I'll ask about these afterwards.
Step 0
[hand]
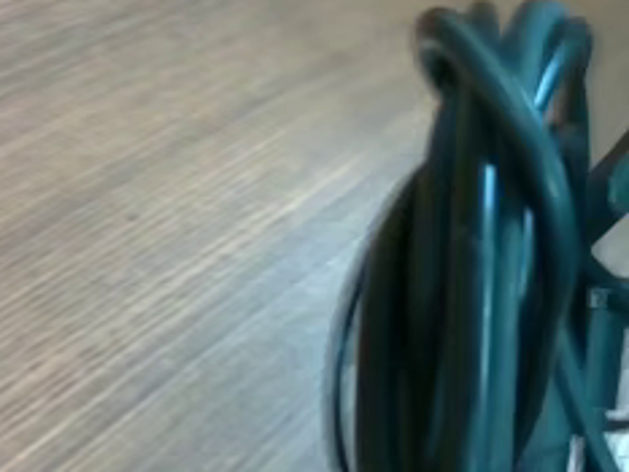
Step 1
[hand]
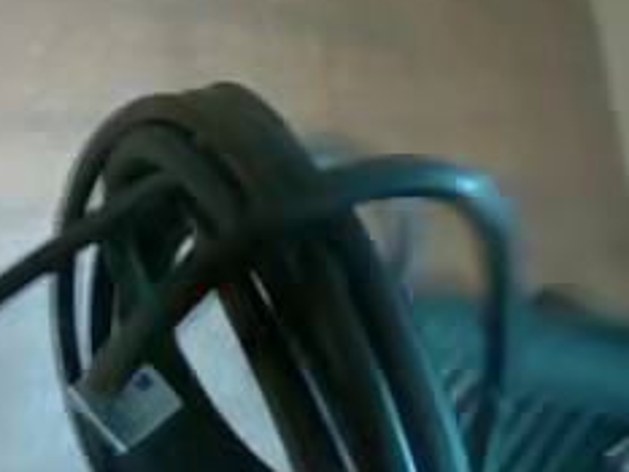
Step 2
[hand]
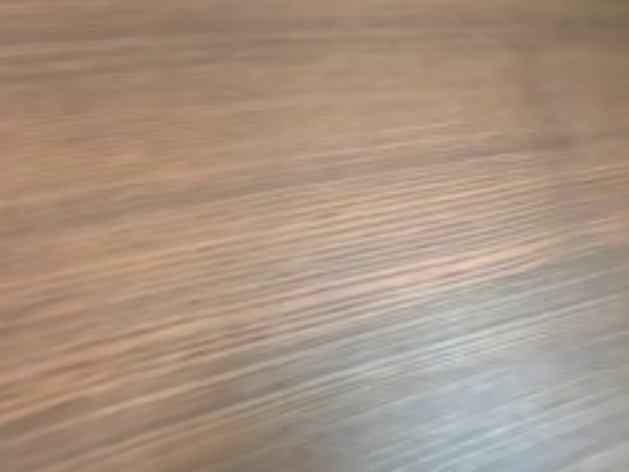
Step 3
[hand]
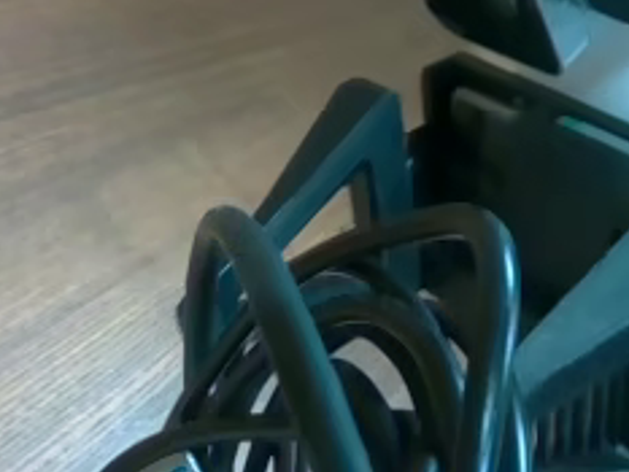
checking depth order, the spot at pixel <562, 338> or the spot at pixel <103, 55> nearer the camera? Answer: The spot at pixel <562, 338>
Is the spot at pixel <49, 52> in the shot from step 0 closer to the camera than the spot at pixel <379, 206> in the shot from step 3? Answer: No
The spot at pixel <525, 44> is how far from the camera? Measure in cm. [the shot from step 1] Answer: Roughly 70.5 cm
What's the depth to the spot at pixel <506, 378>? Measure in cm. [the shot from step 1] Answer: Roughly 13.8 cm
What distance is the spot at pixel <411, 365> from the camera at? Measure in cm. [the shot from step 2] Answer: Roughly 32.5 cm
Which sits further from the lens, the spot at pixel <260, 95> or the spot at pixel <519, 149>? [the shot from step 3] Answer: The spot at pixel <260, 95>
